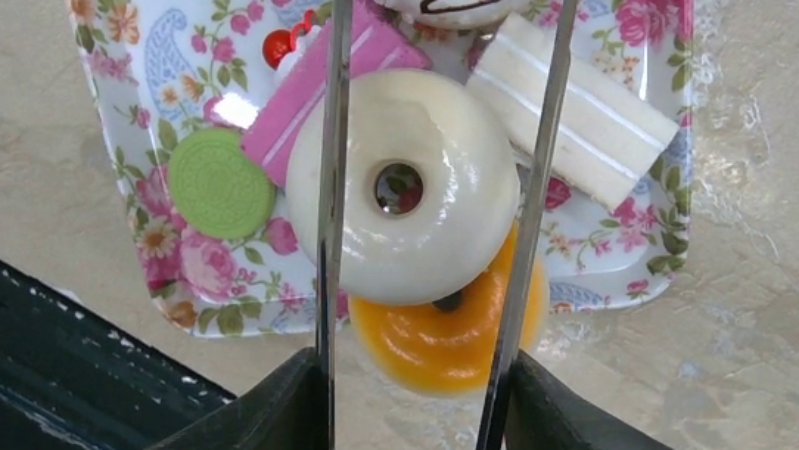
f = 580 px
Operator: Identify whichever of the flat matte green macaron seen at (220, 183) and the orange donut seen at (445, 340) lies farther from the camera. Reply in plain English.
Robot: The flat matte green macaron.
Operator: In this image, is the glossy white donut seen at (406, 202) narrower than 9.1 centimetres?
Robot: yes
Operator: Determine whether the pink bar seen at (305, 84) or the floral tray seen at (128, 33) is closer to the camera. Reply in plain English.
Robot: The pink bar is nearer.
